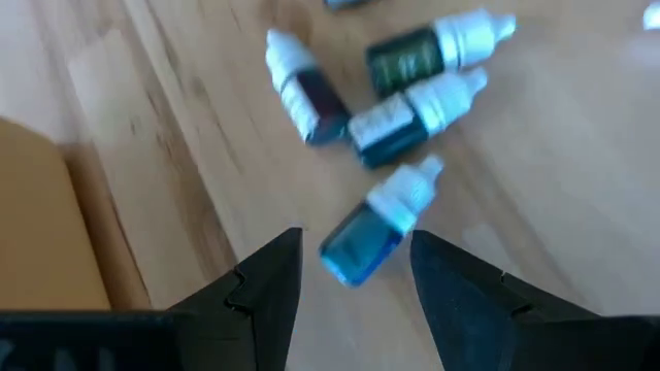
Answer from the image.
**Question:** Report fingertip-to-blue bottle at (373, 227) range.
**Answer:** My estimate: 0.8 cm.

